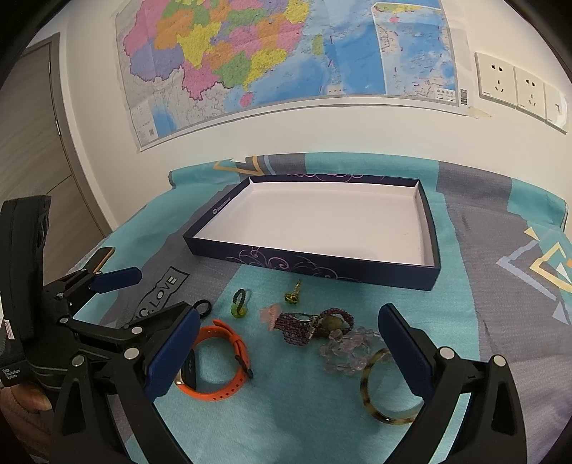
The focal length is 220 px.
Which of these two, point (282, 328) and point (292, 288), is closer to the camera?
point (282, 328)

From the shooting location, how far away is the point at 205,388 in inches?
5.51

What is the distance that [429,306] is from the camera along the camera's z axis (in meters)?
0.16

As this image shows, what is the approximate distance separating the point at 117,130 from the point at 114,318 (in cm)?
81.6

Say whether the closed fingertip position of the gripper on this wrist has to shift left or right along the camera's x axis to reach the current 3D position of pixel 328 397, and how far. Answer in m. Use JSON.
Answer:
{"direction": "right", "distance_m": 0.028}

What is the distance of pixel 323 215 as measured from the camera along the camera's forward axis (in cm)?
29.5

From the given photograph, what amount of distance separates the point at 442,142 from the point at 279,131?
318 millimetres

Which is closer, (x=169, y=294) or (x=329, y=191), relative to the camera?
(x=169, y=294)

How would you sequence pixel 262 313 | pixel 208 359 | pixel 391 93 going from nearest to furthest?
pixel 208 359
pixel 262 313
pixel 391 93

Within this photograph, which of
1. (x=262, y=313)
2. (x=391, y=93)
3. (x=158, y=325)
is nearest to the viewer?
(x=158, y=325)

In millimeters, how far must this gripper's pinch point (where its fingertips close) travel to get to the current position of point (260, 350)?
64

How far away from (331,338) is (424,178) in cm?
32.9

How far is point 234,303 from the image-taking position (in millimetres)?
198

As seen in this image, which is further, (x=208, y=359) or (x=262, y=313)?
(x=262, y=313)

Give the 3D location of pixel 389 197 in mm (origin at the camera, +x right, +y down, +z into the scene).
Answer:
(154, -74, 300)

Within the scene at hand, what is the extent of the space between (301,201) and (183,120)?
421mm

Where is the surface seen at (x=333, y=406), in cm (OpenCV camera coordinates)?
(3.2, 10.9, 11.8)

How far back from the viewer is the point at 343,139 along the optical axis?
365mm

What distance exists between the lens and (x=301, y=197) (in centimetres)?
34.3

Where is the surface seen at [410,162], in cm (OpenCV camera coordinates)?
(21.8, -14.9, 32.1)

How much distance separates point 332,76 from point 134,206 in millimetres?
994

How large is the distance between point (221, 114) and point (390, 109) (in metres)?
0.36

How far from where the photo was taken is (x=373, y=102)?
0.30m

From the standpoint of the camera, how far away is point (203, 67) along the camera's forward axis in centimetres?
34.8

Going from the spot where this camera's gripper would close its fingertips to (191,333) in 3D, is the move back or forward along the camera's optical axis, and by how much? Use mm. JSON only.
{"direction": "back", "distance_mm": 35}

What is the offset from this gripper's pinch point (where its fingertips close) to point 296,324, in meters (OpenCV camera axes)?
(0.006, 0.025, 0.036)

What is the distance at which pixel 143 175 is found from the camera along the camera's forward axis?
68.2 centimetres
